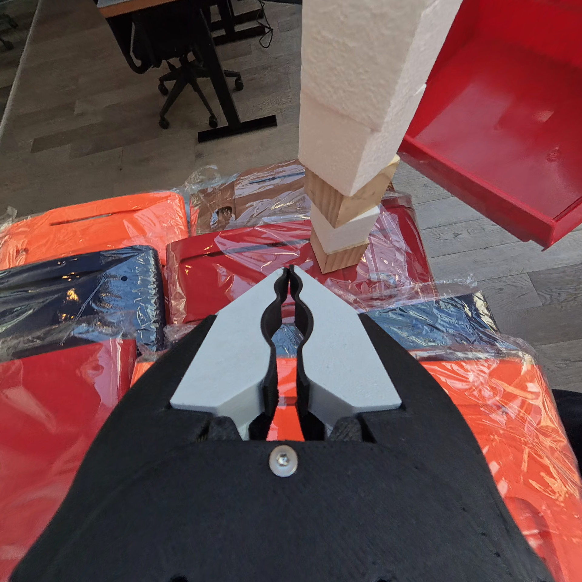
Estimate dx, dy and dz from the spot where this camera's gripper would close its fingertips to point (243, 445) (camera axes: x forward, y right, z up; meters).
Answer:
(-0.100, -0.010, -0.048)

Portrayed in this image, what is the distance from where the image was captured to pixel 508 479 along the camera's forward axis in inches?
6.22

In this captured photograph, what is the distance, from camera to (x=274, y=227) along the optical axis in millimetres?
331

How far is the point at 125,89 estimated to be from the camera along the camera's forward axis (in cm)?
202.5

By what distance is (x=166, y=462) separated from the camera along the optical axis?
5.0 centimetres

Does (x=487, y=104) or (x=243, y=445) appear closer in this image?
(x=243, y=445)

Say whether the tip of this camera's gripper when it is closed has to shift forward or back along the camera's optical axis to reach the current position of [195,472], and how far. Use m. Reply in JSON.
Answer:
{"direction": "back", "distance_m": 0.104}

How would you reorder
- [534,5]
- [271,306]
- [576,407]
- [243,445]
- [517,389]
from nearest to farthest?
[243,445]
[271,306]
[517,389]
[534,5]
[576,407]

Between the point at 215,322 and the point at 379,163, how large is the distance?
0.149 meters

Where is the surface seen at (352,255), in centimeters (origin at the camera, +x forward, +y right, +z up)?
(28.9, 7.2, 4.1)

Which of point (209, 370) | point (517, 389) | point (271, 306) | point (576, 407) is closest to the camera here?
point (209, 370)

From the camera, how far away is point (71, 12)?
2527 mm

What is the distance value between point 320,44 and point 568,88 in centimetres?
40.1

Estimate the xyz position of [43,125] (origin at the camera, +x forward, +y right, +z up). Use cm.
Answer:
(201.8, -204.8, 136.4)

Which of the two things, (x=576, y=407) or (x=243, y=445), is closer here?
(x=243, y=445)

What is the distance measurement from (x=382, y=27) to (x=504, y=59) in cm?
41.5

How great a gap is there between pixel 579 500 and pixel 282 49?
2.698 meters

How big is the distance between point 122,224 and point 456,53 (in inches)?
22.71

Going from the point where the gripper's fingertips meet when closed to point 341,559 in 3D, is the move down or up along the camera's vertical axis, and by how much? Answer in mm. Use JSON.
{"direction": "down", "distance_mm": 57}

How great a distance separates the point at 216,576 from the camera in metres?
0.037

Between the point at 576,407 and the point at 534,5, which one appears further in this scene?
the point at 576,407

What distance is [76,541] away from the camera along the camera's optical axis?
0.041 meters

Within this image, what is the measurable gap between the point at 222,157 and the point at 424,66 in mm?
1819

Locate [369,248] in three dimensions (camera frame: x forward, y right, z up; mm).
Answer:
(322, 103, 57)

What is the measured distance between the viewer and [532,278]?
45.84 inches

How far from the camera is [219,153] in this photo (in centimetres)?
167.5

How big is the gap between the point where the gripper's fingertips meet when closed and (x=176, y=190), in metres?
0.392
